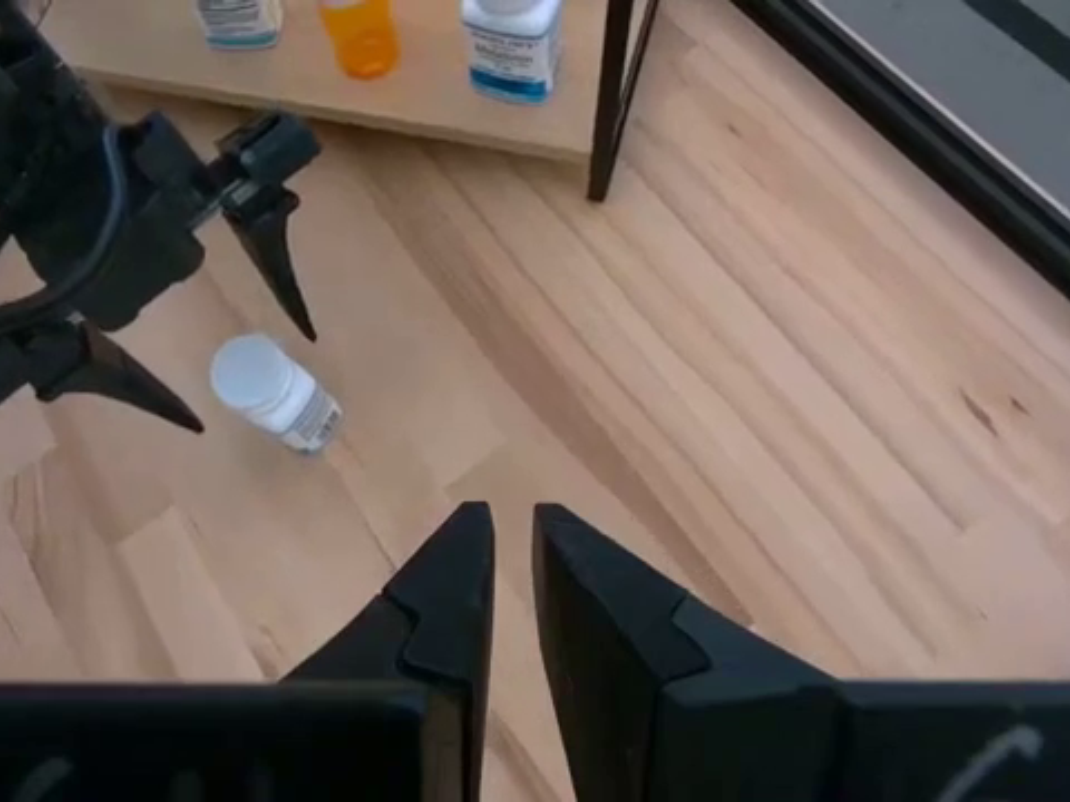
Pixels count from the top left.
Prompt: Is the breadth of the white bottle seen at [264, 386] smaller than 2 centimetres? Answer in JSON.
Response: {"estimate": false}

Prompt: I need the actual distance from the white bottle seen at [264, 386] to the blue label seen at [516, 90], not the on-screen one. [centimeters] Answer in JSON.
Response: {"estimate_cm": 22.4}

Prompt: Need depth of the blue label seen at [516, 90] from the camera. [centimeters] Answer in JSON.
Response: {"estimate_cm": 41.7}

